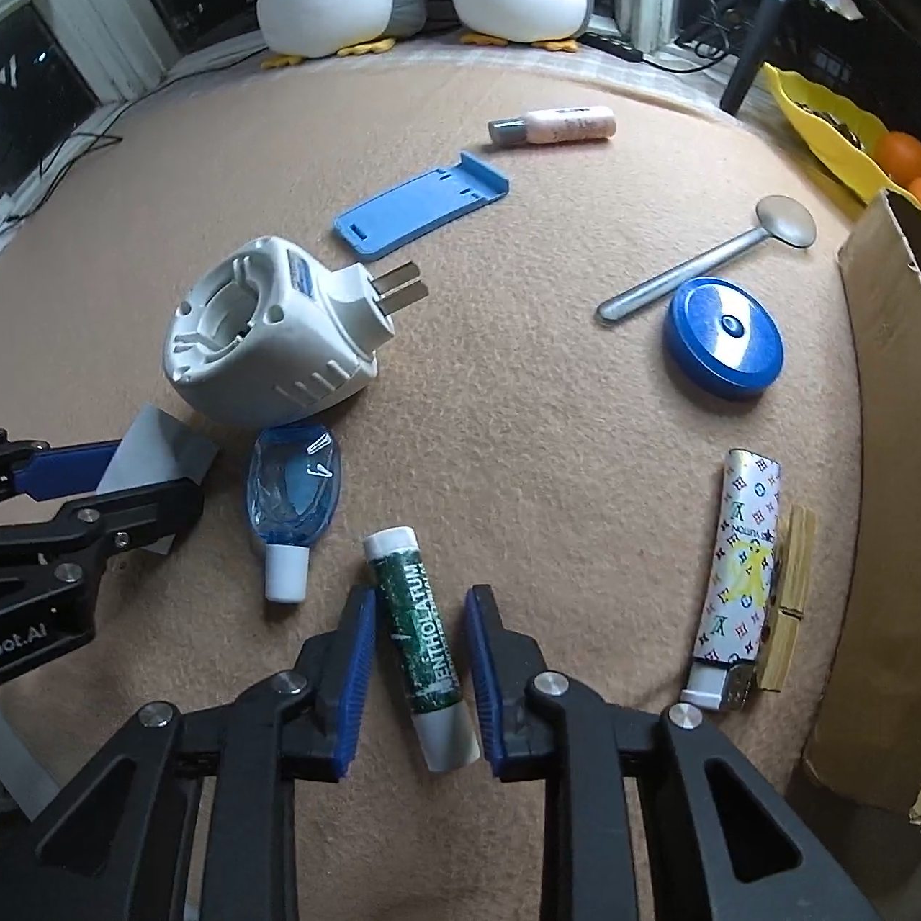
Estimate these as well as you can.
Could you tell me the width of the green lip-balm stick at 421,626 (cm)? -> ~1.3 centimetres
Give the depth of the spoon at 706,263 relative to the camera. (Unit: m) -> ~0.143 metres
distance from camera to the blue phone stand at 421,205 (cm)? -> ~17.1 centimetres
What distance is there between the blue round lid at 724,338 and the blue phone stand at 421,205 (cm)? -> ~13.7 centimetres
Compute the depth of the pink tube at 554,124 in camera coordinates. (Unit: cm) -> ~16.6 centimetres
